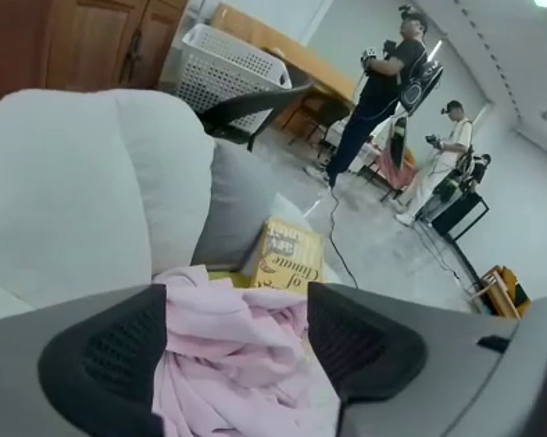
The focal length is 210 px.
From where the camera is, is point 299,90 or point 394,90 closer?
point 299,90

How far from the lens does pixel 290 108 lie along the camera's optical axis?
2406mm

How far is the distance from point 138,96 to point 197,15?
2458 mm

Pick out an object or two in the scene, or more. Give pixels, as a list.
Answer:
- wooden cabinet [49, 13]
- pink cloth [245, 379]

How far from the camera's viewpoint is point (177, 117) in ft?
1.006

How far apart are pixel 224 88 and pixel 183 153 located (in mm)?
343

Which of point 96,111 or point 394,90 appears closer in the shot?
point 96,111

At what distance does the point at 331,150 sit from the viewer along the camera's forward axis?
2955 mm

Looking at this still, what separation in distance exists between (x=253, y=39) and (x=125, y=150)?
2.624m

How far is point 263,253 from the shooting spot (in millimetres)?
490

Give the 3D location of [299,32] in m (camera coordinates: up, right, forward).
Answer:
(2.242, 0.399, 1.992)

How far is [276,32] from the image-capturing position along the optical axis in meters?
1.910

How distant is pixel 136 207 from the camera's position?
0.260 metres

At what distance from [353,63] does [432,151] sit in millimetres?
2384

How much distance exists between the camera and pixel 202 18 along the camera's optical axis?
1641 millimetres

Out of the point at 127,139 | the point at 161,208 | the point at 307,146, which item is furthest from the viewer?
the point at 307,146

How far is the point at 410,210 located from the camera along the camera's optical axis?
264.8cm

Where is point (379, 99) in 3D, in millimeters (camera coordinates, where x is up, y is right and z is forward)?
(898, 866, 1430)
